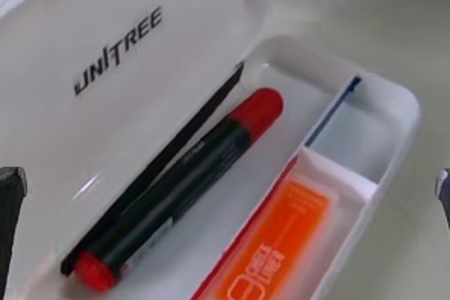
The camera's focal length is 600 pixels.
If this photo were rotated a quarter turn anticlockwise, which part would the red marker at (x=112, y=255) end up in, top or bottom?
bottom

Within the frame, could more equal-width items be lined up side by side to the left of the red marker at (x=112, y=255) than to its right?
no

